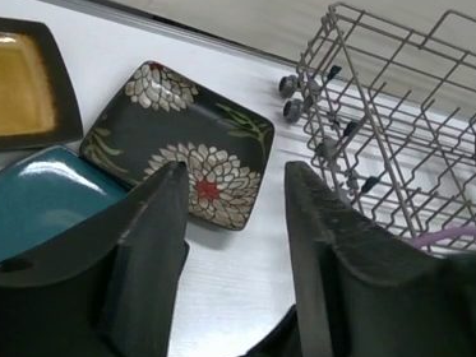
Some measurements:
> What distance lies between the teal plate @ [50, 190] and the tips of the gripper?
35.3 cm.
